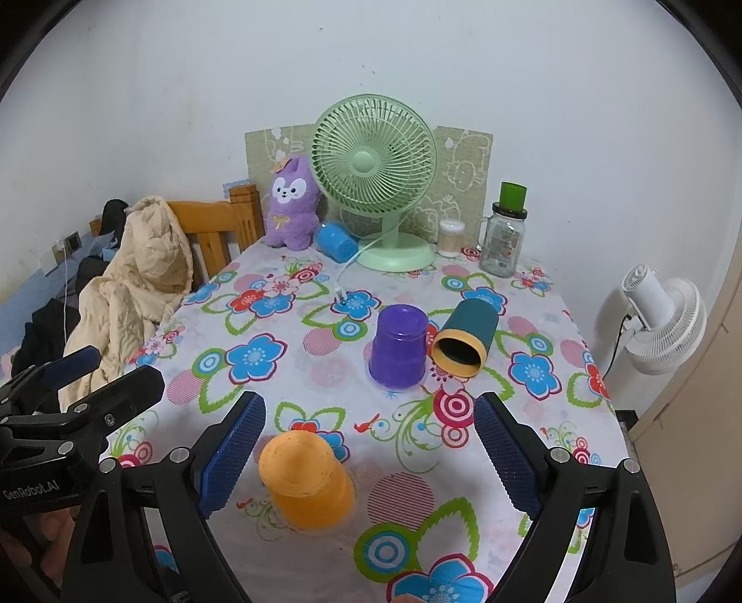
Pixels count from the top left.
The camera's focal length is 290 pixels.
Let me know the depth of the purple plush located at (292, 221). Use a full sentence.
Along the camera's viewing axis, the purple plush located at (292, 221) is 0.593 m out.
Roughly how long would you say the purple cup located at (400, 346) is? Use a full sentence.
The object referred to as the purple cup located at (400, 346) is roughly 0.094 m long.
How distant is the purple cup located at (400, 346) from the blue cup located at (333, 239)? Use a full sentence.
Between the blue cup located at (333, 239) and the purple cup located at (400, 346), the distance is 0.342 m.
